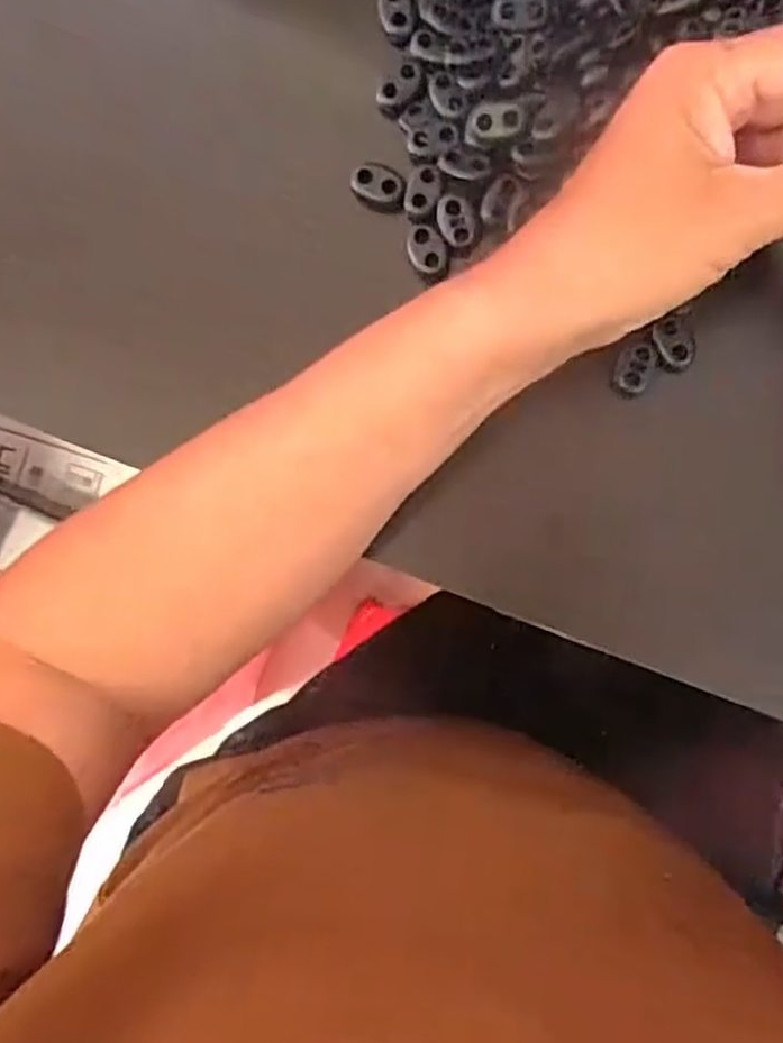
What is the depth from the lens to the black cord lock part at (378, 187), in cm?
31.5
